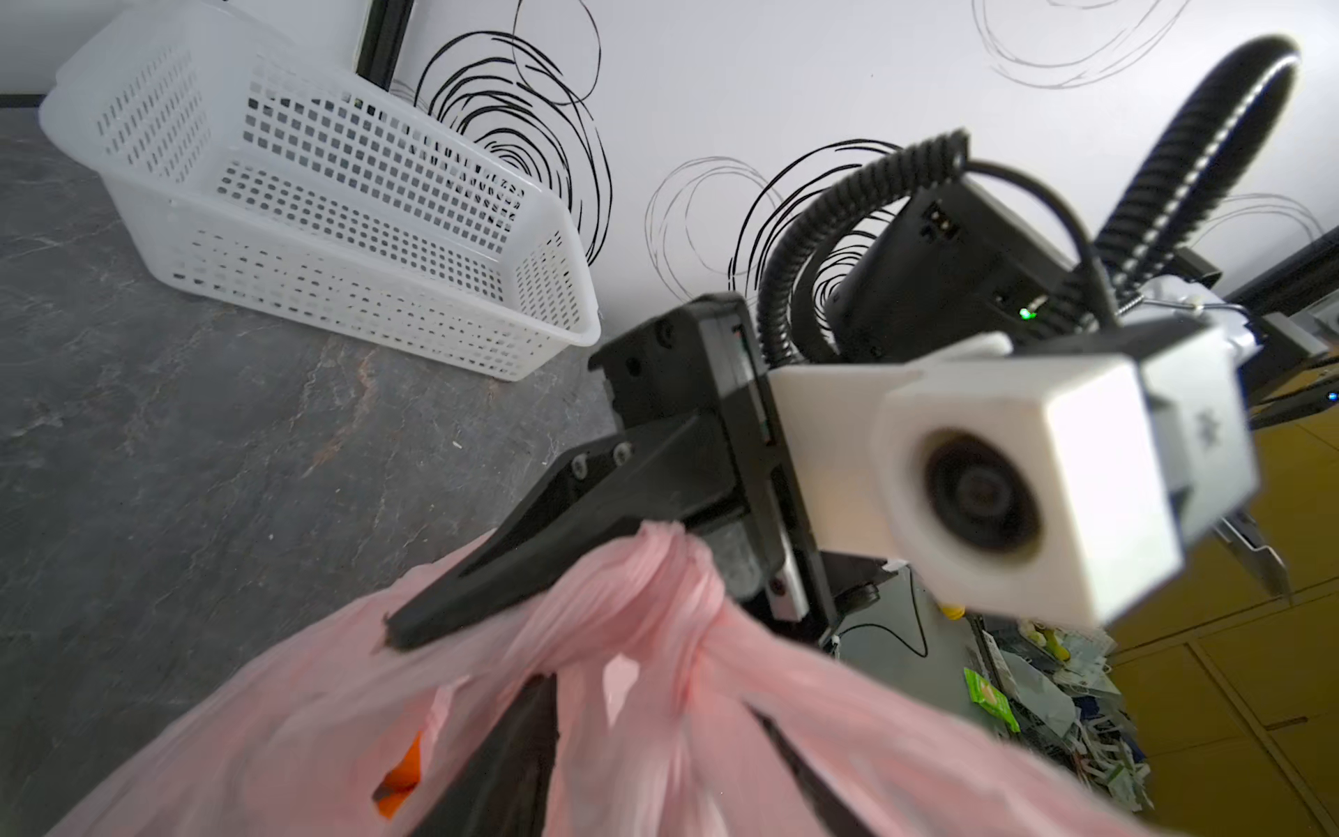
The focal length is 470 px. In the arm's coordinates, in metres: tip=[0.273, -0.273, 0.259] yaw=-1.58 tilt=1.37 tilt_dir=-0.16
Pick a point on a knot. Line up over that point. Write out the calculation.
Knot: pixel (652, 579)
Where the gripper would land: below the image
Offset right in the image ≈ -0.011 m
Offset up in the image ≈ 0.014 m
Image right, in the arm's axes = (cos(yaw), sin(yaw)) = (cos(-1.58), sin(-1.58)) = (-0.009, -1.000)
Image up, in the arm's axes = (-sin(yaw), cos(yaw)) = (1.000, -0.009)
Move = offset right × image right + offset up × image up = -0.011 × (-0.009, -1.000) + 0.014 × (1.000, -0.009) = (0.014, 0.011) m
Goal = tip + move = (0.273, -0.273) + (0.014, 0.011) = (0.287, -0.262) m
Length of the move = √(0.014² + 0.011²) = 0.018 m
Lined up already (within 0.02 m)? 0.018 < 0.02, so yes
